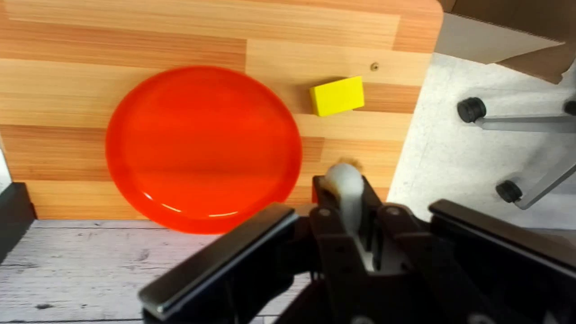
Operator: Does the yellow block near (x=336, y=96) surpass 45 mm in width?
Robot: no
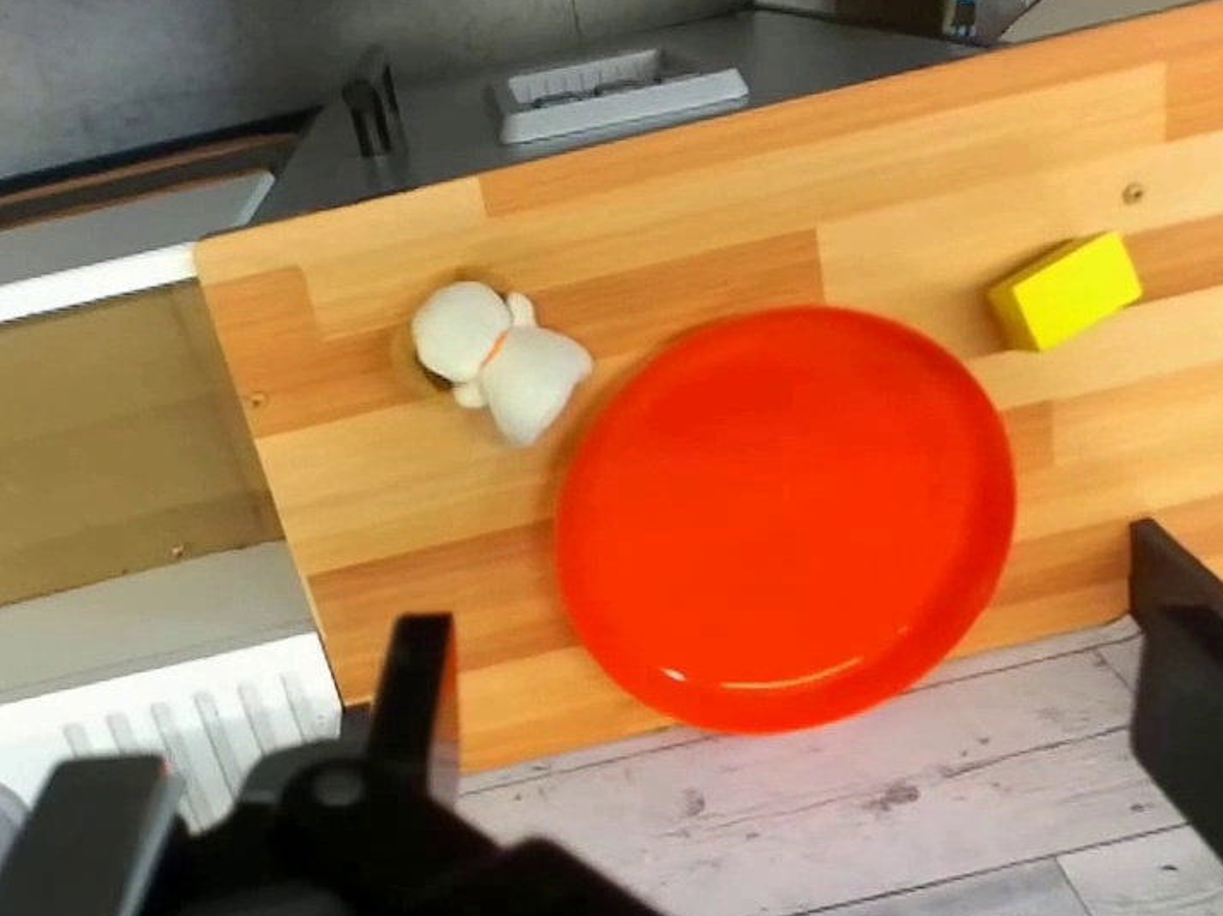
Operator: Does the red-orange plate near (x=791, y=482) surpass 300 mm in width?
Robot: no
